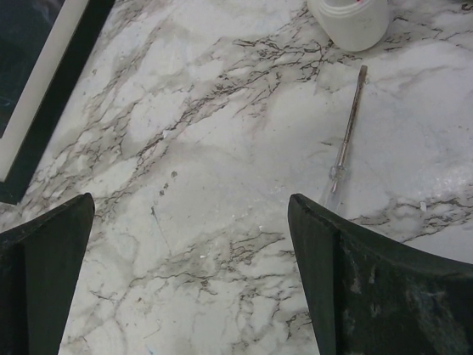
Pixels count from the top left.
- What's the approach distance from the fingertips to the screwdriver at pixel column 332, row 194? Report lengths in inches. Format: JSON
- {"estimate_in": 1.2}
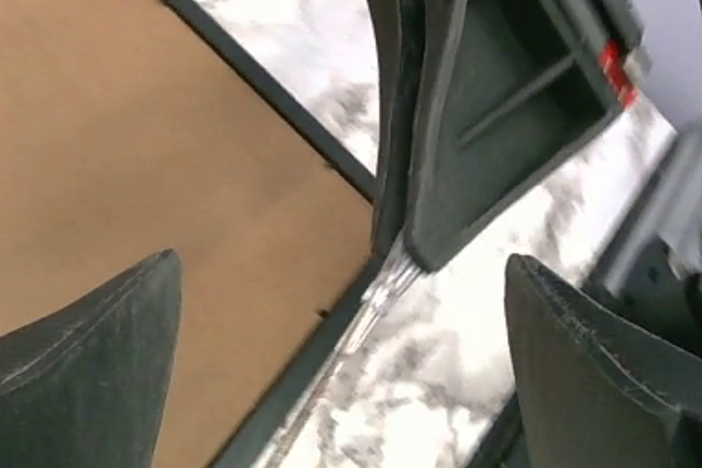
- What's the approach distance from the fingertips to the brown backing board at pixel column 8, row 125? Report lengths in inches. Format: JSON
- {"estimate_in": 6.4}
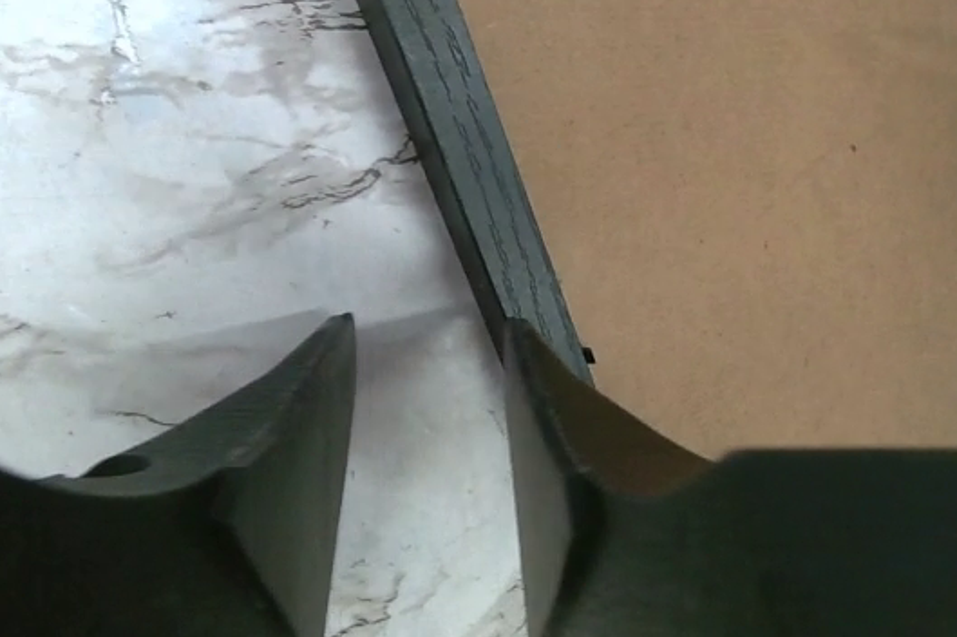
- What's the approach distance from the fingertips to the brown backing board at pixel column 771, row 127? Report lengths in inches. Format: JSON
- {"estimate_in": 2.1}
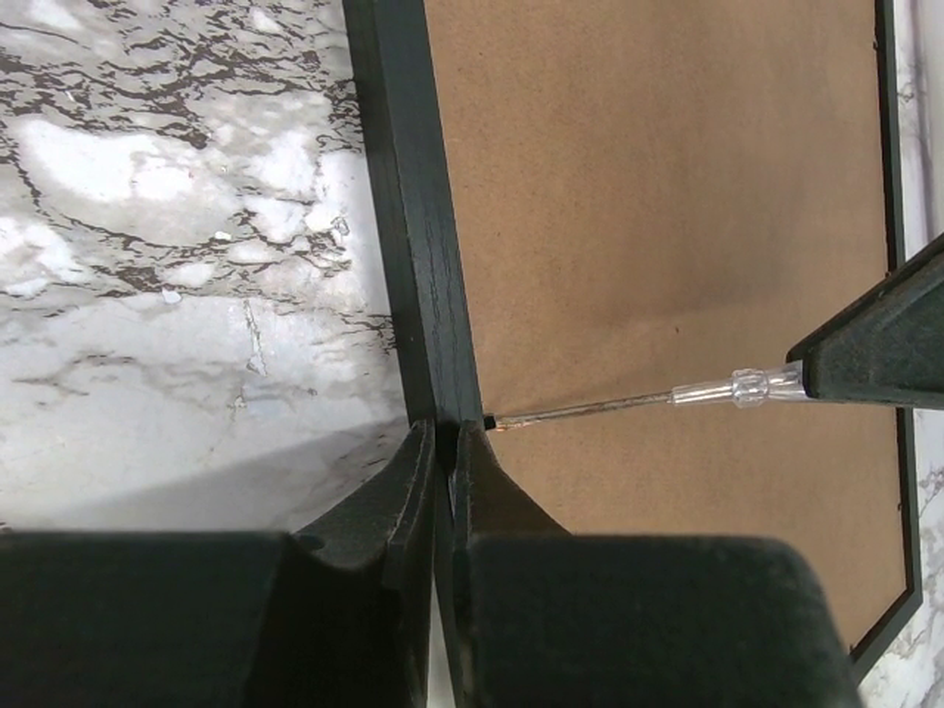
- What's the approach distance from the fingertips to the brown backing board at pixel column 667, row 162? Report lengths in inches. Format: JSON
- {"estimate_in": 4.4}
